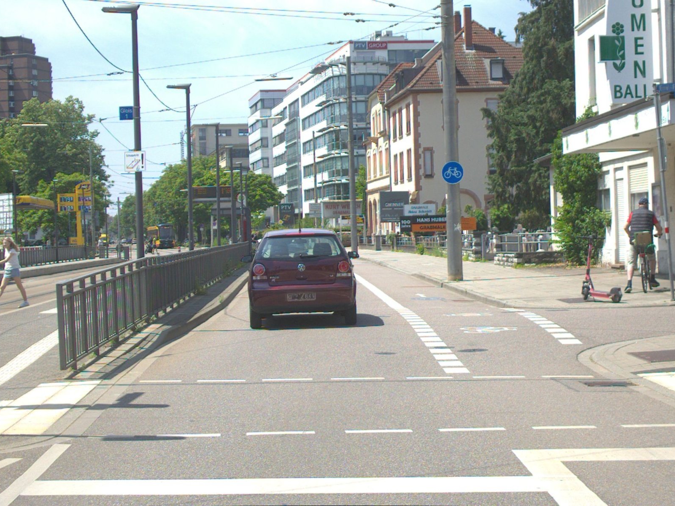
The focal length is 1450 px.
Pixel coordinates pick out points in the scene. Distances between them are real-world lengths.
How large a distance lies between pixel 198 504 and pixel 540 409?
4831mm

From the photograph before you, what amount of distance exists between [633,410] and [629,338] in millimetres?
6668

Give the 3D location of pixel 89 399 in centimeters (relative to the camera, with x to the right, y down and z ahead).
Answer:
(-224, 131, 1304)

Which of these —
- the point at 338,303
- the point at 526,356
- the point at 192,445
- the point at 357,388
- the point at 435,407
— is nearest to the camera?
the point at 192,445

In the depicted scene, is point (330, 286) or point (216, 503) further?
point (330, 286)

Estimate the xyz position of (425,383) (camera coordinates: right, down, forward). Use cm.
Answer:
(86, 128, 1424)

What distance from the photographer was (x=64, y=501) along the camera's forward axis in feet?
26.8

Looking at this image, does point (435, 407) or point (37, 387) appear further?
point (37, 387)

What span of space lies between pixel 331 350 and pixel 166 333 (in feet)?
9.37

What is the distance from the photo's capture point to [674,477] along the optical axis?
8915 millimetres

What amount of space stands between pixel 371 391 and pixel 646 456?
4.34 metres

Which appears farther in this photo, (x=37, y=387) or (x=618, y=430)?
(x=37, y=387)

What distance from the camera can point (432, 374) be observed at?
15220 millimetres

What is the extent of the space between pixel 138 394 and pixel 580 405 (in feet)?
13.3

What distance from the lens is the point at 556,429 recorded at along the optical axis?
36.0 ft

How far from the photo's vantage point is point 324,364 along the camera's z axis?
642 inches

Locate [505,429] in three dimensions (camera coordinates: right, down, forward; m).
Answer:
(1.28, 1.33, 11.04)

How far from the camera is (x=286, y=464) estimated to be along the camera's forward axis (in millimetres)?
9448

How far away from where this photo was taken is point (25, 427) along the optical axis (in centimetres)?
1124

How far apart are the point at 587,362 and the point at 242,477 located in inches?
322

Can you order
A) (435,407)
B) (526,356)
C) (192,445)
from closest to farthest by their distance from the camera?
1. (192,445)
2. (435,407)
3. (526,356)

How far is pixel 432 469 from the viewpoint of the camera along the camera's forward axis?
9173 mm

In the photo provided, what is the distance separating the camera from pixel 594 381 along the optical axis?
1437cm
